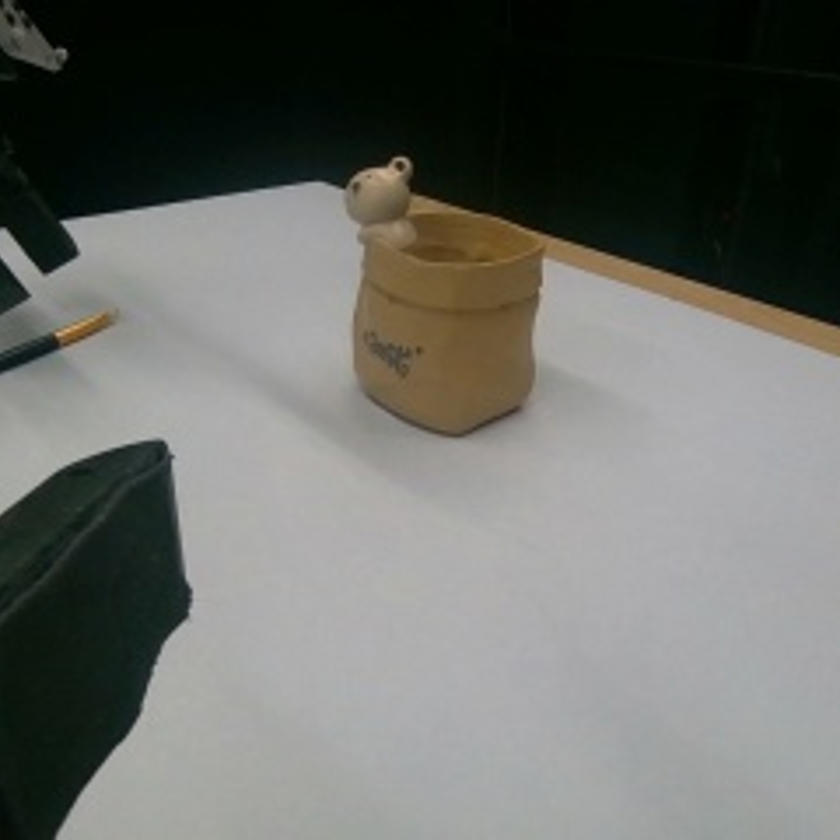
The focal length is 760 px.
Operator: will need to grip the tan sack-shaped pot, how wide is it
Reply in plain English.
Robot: 7.6 cm or so.
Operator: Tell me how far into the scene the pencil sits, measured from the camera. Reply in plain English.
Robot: Its depth is about 38.6 cm.
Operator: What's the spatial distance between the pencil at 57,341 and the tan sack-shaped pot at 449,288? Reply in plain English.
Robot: Around 22.1 cm.
